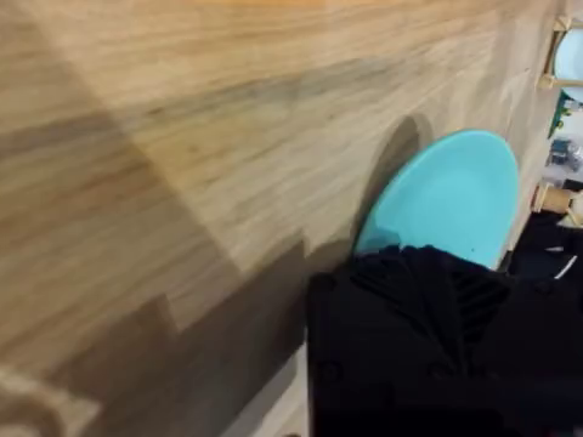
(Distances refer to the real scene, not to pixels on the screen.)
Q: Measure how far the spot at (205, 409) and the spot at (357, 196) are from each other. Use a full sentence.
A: The segment joining the spot at (205, 409) and the spot at (357, 196) has a length of 3.9 in.
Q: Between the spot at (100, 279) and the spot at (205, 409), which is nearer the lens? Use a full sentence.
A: From the camera's viewpoint, the closer of the spot at (205, 409) and the spot at (100, 279) is the spot at (100, 279).
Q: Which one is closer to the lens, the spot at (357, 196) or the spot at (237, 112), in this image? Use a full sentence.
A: Weighing the spot at (357, 196) against the spot at (237, 112) for camera distance, the nearer is the spot at (237, 112).
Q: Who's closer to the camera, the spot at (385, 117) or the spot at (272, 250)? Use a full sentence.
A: In this photo, of the spot at (385, 117) and the spot at (272, 250), the one closer to the camera is the spot at (272, 250).
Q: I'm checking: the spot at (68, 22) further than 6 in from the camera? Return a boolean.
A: false
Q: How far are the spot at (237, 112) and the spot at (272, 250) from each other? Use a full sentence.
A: The straight-line distance between the spot at (237, 112) and the spot at (272, 250) is 1.9 in.
